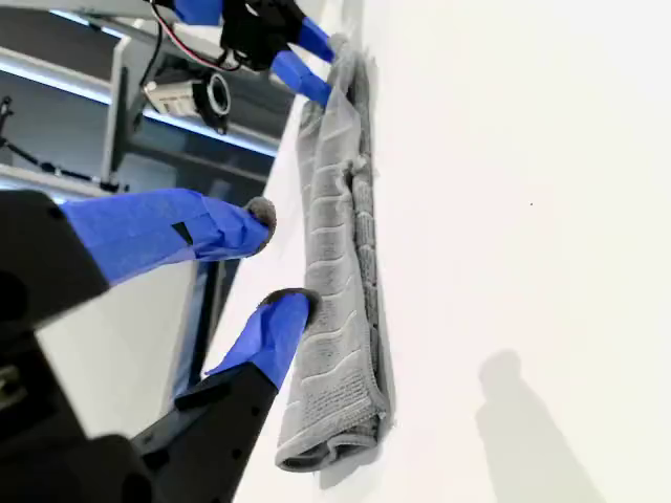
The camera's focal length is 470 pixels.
**Question:** Depth of the folded towel at (337, 314) minus depth of the surface at (592, 380)?
**Answer:** 5.5 in

**Question:** What's the 3D distance the folded towel at (337, 314) to the surface at (411, 347)?
**Answer:** 2.4 in

**Question:** Estimate the camera's range to the surface at (411, 347).
**Answer:** 8.7 in

